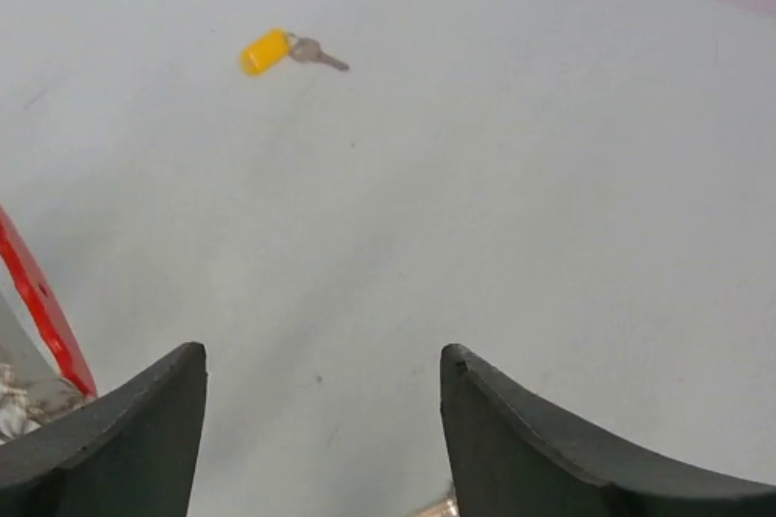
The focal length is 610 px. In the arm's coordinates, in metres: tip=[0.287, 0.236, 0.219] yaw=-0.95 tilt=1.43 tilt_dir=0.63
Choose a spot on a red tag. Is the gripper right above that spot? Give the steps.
Red tag: at (34, 291)
Where the gripper would land: (360, 515)
Offset right in the image ≈ -0.129 m
Offset up in the image ≈ 0.067 m
Image right, in the arm's axes = (cos(yaw), sin(yaw)) = (cos(-0.95), sin(-0.95)) = (0.582, -0.813)
Image up, in the arm's axes = (-sin(yaw), cos(yaw)) = (0.813, 0.582)
Move = offset right * image right + offset up * image up = -0.129 * (0.582, -0.813) + 0.067 * (0.813, 0.582) = (-0.021, 0.144) m
Target = tip + move = (0.287, 0.236) + (-0.021, 0.144) = (0.266, 0.380) m
Length of the move = sqrt((-0.021)^2 + 0.144^2) = 0.146 m
Lined up (within 0.02 m)? 0.146 >= 0.02, so no
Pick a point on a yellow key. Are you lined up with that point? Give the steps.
Yellow key: at (273, 45)
Where the gripper would land: (360, 515)
Offset right in the image ≈ -0.056 m
Offset up in the image ≈ 0.353 m
Image right, in the arm's axes = (cos(yaw), sin(yaw)) = (cos(-0.95), sin(-0.95)) = (0.582, -0.813)
Image up, in the arm's axes = (-sin(yaw), cos(yaw)) = (0.813, 0.582)
Move = offset right * image right + offset up * image up = -0.056 * (0.582, -0.813) + 0.353 * (0.813, 0.582) = (0.254, 0.251) m
Target = tip + move = (0.287, 0.236) + (0.254, 0.251) = (0.541, 0.487) m
Length of the move = sqrt(0.254^2 + 0.251^2) = 0.357 m
Lined up (within 0.02 m)? 0.357 >= 0.02, so no
